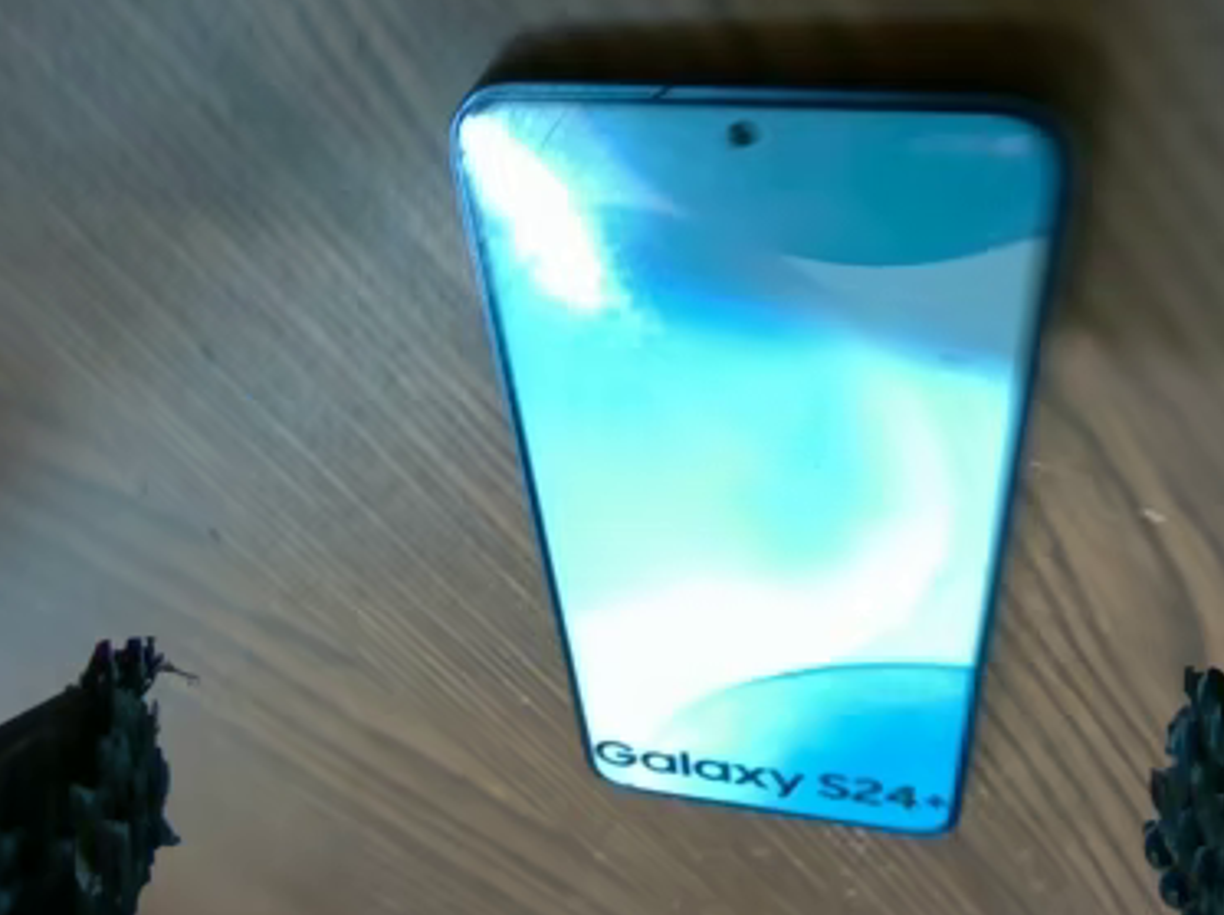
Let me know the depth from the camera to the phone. approximately 13.6 cm
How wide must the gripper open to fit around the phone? approximately 7.3 cm
